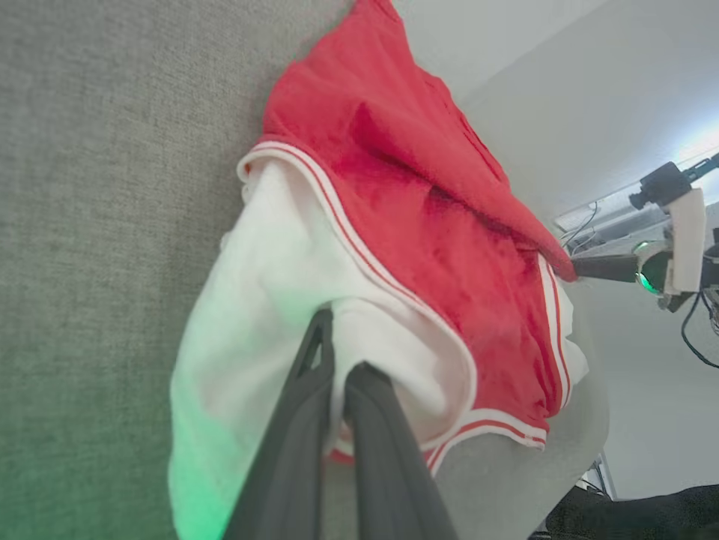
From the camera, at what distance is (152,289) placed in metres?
0.113

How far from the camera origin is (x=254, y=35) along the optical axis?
17.9cm

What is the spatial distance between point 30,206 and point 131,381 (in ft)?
0.186

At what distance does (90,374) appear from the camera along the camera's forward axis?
9.7cm

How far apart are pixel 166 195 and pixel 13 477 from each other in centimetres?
8.8

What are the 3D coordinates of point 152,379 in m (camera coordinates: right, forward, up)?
(-0.062, 0.107, -0.033)

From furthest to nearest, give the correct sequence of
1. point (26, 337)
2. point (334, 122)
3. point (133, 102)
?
point (334, 122), point (133, 102), point (26, 337)

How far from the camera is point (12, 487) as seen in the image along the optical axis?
0.264 feet

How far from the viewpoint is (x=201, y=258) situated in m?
0.127

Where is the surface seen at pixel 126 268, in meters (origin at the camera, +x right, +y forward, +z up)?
(-0.072, 0.109, 0.000)

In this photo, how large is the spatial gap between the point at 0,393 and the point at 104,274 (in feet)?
0.125

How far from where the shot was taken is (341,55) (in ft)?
0.678

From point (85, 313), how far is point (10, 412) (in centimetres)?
2.8

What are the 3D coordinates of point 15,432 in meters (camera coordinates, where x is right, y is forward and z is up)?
(-0.084, 0.083, -0.040)

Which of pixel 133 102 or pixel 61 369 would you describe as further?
pixel 133 102

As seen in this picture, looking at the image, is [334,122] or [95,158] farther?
[334,122]

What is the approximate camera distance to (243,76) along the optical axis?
0.164 metres

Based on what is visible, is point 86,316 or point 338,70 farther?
point 338,70

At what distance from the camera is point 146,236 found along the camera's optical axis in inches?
4.55

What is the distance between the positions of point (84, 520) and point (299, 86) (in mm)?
177

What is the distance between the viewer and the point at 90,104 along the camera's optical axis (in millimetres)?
113

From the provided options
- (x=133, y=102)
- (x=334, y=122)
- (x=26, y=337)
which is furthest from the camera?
(x=334, y=122)

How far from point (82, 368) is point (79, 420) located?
1.3 cm
